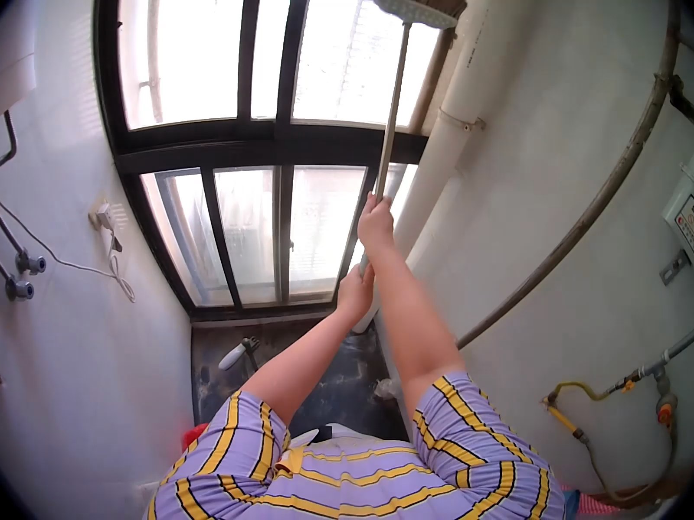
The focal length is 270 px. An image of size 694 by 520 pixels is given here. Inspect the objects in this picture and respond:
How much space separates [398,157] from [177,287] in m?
1.849

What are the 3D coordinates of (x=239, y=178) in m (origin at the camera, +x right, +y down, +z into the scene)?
(-0.767, -0.574, 1.735)

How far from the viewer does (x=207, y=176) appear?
29.71 inches

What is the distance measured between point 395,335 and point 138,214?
3.233 feet

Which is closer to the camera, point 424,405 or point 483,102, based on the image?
point 424,405

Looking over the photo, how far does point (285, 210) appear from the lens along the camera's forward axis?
3.281ft

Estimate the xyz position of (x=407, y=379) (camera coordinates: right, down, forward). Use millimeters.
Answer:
(84, 167, 341)

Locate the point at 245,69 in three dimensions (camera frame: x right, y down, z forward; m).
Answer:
(-0.270, -0.502, 0.540)

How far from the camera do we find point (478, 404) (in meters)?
0.263

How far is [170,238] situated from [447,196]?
47.58 inches

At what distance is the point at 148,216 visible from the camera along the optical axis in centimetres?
81.8

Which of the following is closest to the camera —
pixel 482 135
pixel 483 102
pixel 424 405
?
pixel 424 405

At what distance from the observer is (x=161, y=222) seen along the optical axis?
908 millimetres

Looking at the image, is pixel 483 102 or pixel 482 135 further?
pixel 482 135

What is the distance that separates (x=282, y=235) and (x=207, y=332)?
86.4 cm

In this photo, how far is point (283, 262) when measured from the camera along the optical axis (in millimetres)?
1238

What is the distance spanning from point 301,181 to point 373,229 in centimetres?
64.0

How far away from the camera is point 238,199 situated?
160.5 centimetres

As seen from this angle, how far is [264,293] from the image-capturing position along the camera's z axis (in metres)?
1.501

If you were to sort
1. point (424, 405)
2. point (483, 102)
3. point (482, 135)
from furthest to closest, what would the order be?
point (482, 135) → point (483, 102) → point (424, 405)

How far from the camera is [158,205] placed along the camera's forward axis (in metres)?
0.848

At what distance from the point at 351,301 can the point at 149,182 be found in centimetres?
82.5

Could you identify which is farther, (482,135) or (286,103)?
(482,135)
